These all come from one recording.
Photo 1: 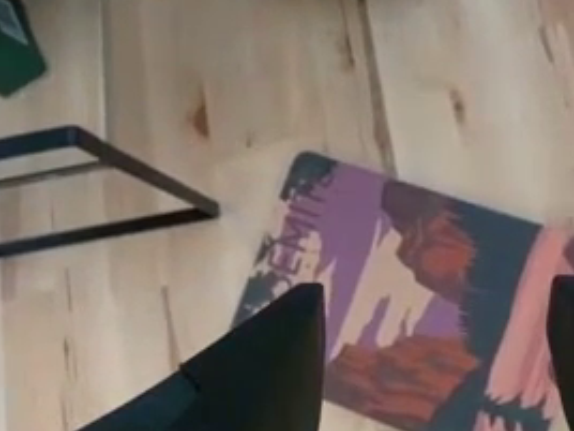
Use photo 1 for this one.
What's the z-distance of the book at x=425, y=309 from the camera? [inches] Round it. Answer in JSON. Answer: {"result_in": 18}
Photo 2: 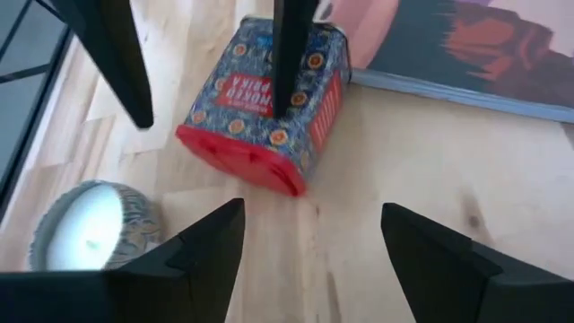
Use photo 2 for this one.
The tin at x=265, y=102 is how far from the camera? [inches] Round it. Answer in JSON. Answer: {"result_in": 5}
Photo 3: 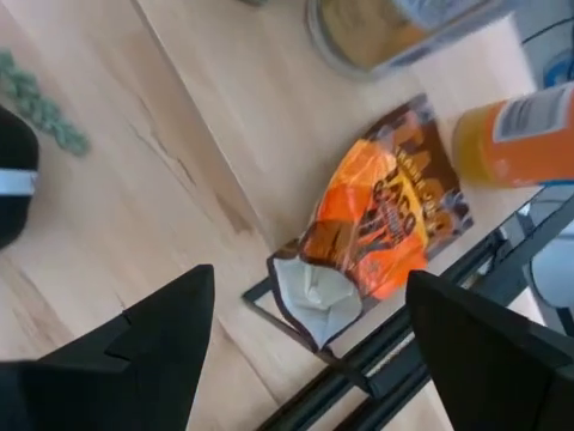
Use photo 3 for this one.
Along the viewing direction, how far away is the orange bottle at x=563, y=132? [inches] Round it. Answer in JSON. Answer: {"result_in": 6}
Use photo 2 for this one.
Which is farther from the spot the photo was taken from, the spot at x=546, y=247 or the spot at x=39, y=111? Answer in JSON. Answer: {"result": "spot at x=39, y=111"}
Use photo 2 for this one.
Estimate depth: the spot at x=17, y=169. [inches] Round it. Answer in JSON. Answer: {"result_in": 9}
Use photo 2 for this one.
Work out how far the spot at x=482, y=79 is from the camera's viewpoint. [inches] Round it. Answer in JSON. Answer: {"result_in": 6}
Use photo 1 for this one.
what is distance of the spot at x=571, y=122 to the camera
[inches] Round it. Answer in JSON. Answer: {"result_in": 18}
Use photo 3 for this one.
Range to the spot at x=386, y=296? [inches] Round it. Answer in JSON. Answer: {"result_in": 8}
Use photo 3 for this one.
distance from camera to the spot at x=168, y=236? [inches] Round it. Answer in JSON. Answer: {"result_in": 12}
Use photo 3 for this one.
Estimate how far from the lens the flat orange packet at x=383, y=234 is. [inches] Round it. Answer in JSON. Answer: {"result_in": 8}
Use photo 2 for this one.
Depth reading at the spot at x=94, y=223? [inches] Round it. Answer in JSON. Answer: {"result_in": 6}
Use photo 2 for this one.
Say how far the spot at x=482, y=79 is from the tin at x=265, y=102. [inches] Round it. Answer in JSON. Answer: {"result_in": 5}
